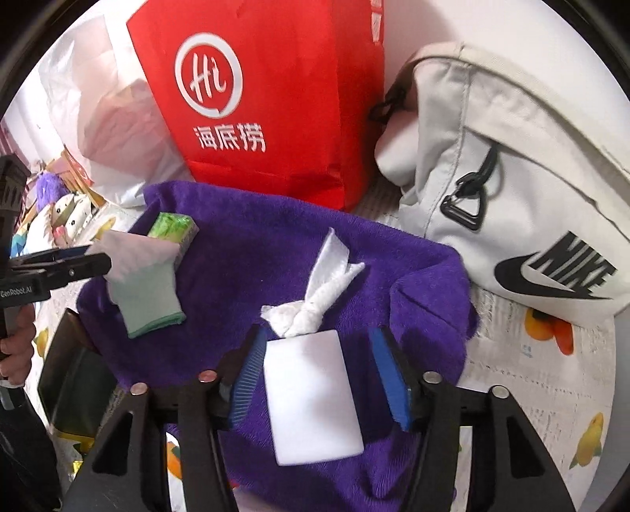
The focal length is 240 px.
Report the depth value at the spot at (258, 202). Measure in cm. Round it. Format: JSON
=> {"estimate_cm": 22}
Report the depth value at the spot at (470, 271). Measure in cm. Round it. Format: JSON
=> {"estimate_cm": 17}
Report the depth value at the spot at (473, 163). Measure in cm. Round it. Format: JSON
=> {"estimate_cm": 13}
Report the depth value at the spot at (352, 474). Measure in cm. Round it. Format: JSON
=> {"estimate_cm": 12}
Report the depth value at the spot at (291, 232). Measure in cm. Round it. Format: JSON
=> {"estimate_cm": 22}
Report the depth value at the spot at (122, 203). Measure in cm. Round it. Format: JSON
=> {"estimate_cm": 27}
